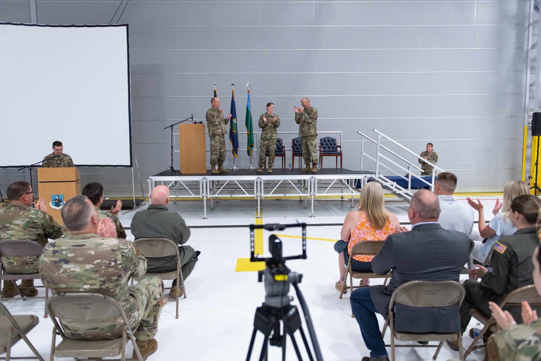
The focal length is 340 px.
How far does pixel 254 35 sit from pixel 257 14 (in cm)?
58

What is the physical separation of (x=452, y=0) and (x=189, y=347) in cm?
1090

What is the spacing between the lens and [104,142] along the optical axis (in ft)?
25.2

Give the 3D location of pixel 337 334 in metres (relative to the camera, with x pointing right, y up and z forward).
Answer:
(0.52, -1.18, 2.60)

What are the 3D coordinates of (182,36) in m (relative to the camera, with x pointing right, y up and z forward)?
(-2.44, 3.97, 9.35)

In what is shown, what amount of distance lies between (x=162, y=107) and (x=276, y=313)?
911 centimetres

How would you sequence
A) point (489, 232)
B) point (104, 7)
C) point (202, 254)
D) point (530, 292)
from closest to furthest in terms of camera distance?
point (530, 292), point (489, 232), point (202, 254), point (104, 7)

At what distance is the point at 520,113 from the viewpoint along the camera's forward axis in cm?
973

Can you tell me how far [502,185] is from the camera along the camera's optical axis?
9.85 meters

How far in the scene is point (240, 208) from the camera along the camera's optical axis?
25.8ft

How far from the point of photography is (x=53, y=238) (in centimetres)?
323

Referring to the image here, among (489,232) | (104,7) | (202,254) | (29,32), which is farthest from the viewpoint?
(104,7)

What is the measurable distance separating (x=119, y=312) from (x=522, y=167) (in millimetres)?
11462

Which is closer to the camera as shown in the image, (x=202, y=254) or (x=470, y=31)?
(x=202, y=254)

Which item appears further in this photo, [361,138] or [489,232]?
[361,138]

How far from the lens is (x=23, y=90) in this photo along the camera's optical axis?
24.8ft

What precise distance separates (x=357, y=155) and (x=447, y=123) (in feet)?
8.94

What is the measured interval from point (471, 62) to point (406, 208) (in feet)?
16.4

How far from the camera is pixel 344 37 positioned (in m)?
9.46

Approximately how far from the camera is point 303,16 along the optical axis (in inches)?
368

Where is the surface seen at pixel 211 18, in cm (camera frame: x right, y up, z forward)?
(-163, 444, 932)

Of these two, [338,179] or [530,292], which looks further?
[338,179]

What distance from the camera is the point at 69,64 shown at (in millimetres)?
7602
